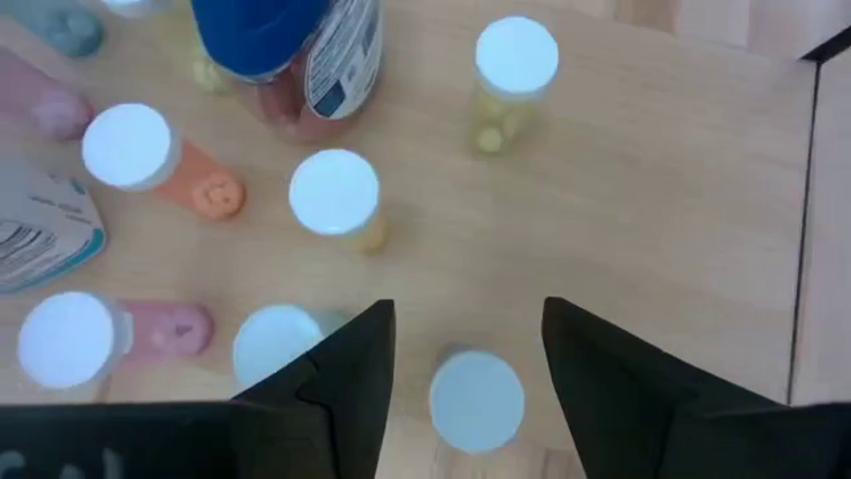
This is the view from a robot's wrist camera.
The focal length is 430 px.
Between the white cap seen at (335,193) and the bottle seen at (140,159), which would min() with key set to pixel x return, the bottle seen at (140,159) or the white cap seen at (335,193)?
The bottle
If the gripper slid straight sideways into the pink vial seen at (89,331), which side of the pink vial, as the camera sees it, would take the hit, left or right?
Right
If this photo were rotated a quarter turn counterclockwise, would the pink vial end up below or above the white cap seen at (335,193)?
Below
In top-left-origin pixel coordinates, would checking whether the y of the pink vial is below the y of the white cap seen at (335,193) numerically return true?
No
